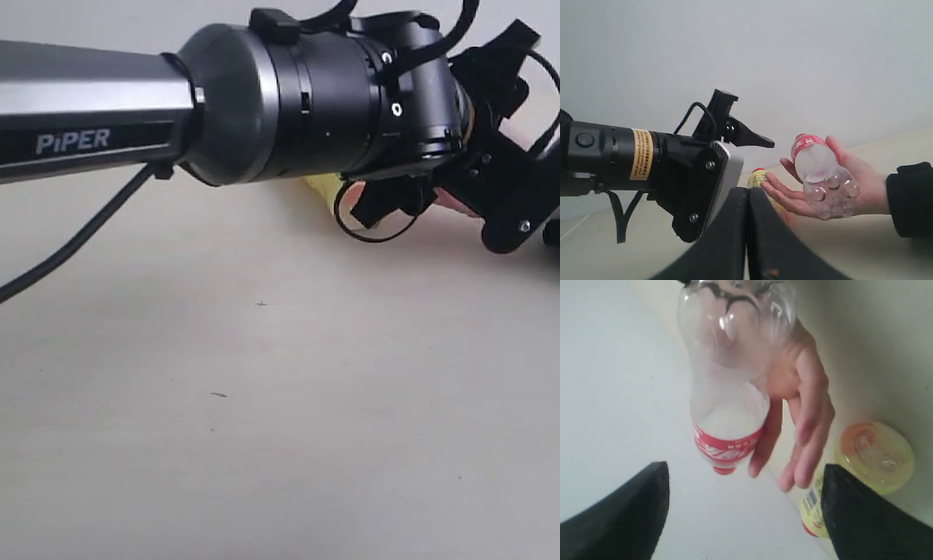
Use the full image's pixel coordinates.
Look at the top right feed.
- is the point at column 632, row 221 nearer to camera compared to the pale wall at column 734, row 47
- no
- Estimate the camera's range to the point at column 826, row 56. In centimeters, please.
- The point at column 826, row 56 sits 61.1 cm from the camera.
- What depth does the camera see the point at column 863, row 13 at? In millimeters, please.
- The range from the camera to the point at column 863, row 13 is 562 mm.
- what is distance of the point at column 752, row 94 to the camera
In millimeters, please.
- The point at column 752, row 94 appears at a camera distance of 685 mm.
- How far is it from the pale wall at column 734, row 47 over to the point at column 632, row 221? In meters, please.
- Between the pale wall at column 734, row 47 and the point at column 632, row 221, the distance is 0.544 m.
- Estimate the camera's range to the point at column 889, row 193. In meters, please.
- The estimated depth of the point at column 889, row 193 from the camera is 0.324 m.
